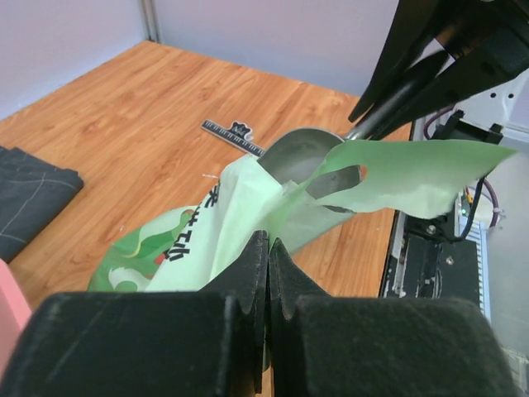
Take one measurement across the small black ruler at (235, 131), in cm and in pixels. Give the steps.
True size ≈ 4.4 cm
Edges: (230, 143), (241, 122)
Size in the image = √((241 − 230)² + (143 − 122)²) = 24 px
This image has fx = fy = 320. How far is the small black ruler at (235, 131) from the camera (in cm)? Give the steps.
Depth = focal length × true size ÷ size in the image = 320 × 4.4 ÷ 24 = 58.7 cm
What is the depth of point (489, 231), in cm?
49.2
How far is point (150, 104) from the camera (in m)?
0.651
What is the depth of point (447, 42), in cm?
19.1
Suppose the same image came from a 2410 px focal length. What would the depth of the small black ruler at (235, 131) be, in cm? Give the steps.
Depth = focal length × true size ÷ size in the image = 2410 × 4.4 ÷ 24 = 441.8 cm
